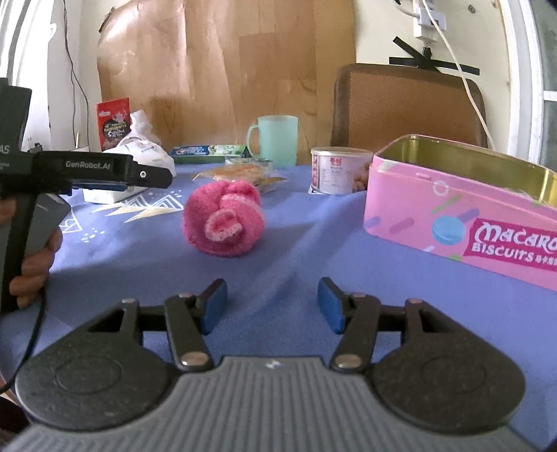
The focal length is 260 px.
camera range to the open pink biscuit tin at (x=453, y=216): 0.16 m
distance camera to the blue worktop at (x=313, y=250): 0.20 m
distance the spot at pixel (x=267, y=273) to the blue worktop at (x=313, y=250): 0.05 m
camera depth of the pink rolled sock at (x=224, y=220): 0.17 m
